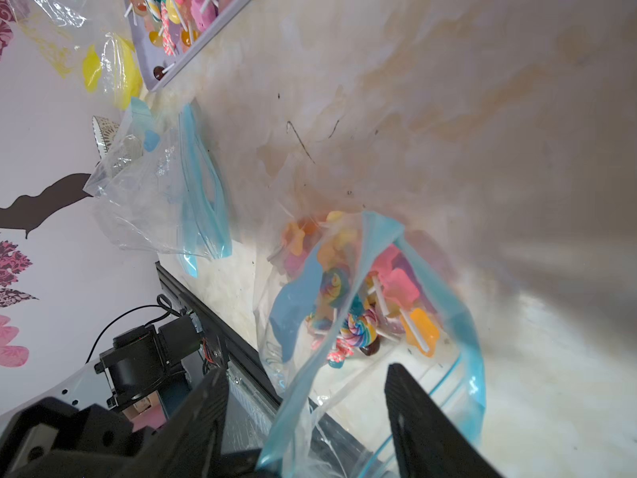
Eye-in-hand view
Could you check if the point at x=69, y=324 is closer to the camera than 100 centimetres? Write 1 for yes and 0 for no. 1
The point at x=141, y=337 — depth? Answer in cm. The point at x=141, y=337 sits about 40.7 centimetres away.
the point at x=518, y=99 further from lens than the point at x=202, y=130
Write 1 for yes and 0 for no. 0
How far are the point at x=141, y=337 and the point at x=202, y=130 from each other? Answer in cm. Straight line: 31.6 centimetres.
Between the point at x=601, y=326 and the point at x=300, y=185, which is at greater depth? The point at x=300, y=185 is further away.
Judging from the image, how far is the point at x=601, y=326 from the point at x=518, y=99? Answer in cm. Somewhere around 8.0 centimetres.
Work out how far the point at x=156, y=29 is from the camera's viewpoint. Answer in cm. It's 29.0 centimetres away.
